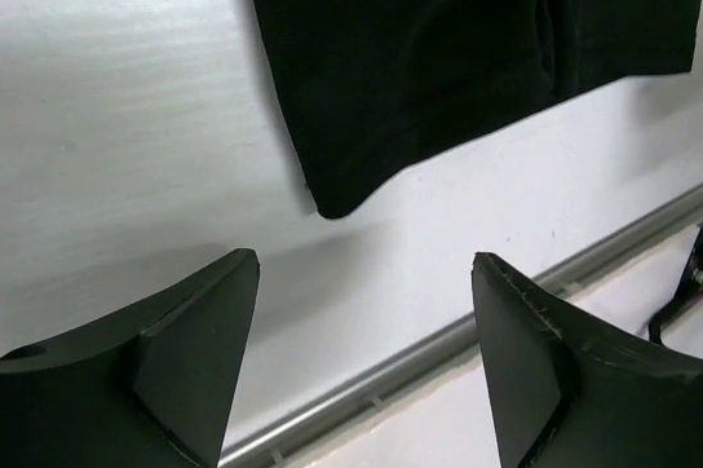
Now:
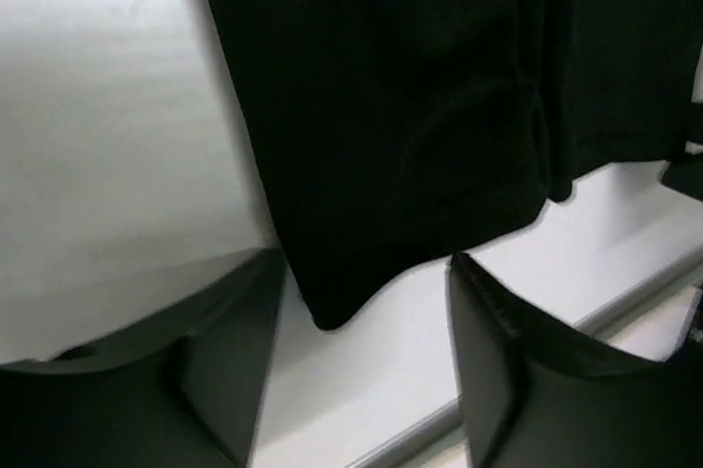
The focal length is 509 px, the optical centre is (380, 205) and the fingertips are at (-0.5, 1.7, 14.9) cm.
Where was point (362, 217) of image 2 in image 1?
[367, 109]
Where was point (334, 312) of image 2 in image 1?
[338, 200]
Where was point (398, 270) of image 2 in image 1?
[402, 165]
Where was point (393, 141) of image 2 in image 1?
[398, 30]
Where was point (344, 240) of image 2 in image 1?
[350, 131]
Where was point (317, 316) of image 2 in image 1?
[321, 204]
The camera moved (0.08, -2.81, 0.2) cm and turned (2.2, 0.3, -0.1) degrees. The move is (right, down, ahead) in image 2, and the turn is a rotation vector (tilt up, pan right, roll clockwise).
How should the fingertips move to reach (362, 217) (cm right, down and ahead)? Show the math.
Same point in image 1: (367, 109)
Lens distortion: small
Without the rotation = (367, 109) rotated by (-2.2, -0.3, 0.1) degrees = (365, 129)
Disparity in y = 129 - 217 = -88 px
Pixels from centre = 129 - 205 = -76 px
Depth = (focal length * move down - pixels from centre * move ahead) / disparity = (509 * (-2.81) - (-76) * 0.2) / (-88) = (-1430.29 - (-15.2)) / (-88) = -1415.09 / (-88) = 16.1 cm
Right of the camera = (x - centre x) * depth / focal length = (362 - 380) * 16.1 / 509 = -0.6 cm
Down from the camera = (y - centre y) * depth / focal length = (217 - 205) * 16.1 / 509 = 0.4 cm
From the fingertips = (right, down, depth) - fingertips = (-0.6, 0.4, 16.1) - (-0.5, 1.7, 14.9) = (-0.1, -1.3, 1.2) cm
Between the fingers? no
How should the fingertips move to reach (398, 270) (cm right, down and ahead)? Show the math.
Same point in image 1: (402, 165)
Lens distortion: small
Without the rotation = (402, 165) rotated by (-2.2, -0.3, 0.1) degrees = (399, 185)
Disparity in y = 185 - 270 = -85 px
Pixels from centre = 185 - 205 = -20 px
Depth = (focal length * move down - pixels from centre * move ahead) / disparity = (509 * (-2.81) - (-20) * 0.2) / (-85) = (-1430.29 - (-4)) / (-85) = -1426.29 / (-85) = 16.8 cm
Right of the camera = (x - centre x) * depth / focal length = (398 - 380) * 16.8 / 509 = 0.6 cm
Down from the camera = (y - centre y) * depth / focal length = (270 - 205) * 16.8 / 509 = 2.1 cm
From the fingertips = (right, down, depth) - fingertips = (0.6, 2.1, 16.8) - (-0.5, 1.7, 14.9) = (1.1, 0.4, 1.9) cm
Between the fingers? maybe
